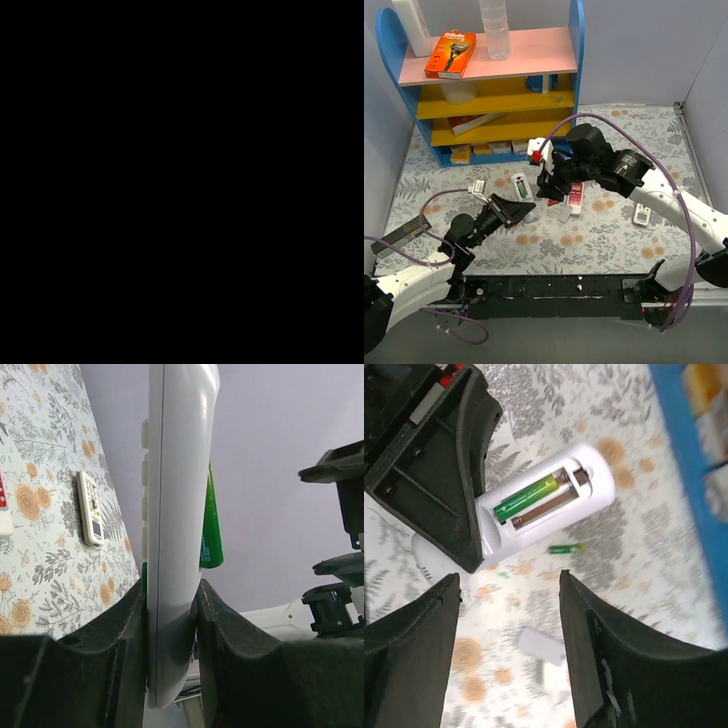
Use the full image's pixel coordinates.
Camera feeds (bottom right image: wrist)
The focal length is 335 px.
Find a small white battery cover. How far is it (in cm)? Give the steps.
Pixel: (539, 644)
Endpoints: (537, 659), (546, 635)
Size in pixels = √((546 − 537)² + (659 − 635)²) = 26 px
Real size ≈ 3.0 cm
Distance = focal length × real size / size in pixels = 335 × 3.0 / 26 = 38.7 cm
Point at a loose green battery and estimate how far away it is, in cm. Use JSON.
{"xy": [566, 549], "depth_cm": 42.2}
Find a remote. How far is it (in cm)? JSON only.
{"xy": [580, 500], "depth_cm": 20.4}
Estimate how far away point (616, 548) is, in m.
0.44
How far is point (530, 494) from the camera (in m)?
0.21
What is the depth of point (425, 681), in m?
0.09
